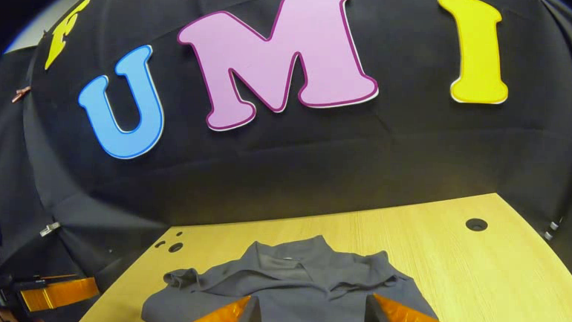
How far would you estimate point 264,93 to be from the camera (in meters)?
0.476

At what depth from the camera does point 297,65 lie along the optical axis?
1.440 feet

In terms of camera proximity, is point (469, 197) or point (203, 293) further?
point (469, 197)

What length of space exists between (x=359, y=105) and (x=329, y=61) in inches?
4.68

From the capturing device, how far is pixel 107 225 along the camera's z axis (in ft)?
2.415

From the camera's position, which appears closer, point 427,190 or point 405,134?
point 405,134

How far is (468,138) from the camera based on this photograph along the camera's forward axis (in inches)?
17.63

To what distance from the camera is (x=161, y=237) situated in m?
0.757

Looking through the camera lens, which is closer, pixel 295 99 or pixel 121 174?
pixel 295 99

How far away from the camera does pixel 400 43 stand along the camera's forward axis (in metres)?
0.377

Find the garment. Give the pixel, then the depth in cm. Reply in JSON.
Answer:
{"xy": [327, 307], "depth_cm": 31.4}

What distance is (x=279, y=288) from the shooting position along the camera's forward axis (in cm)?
40.1

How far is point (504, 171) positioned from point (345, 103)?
1.675 ft

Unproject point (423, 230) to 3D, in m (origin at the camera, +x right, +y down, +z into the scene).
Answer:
(0.324, 0.175, 0.472)

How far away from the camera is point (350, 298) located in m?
0.320

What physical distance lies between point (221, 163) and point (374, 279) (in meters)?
0.452

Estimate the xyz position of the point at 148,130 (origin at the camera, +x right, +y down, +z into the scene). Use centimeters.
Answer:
(-36.0, -10.4, 55.0)

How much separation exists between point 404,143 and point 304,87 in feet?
0.844
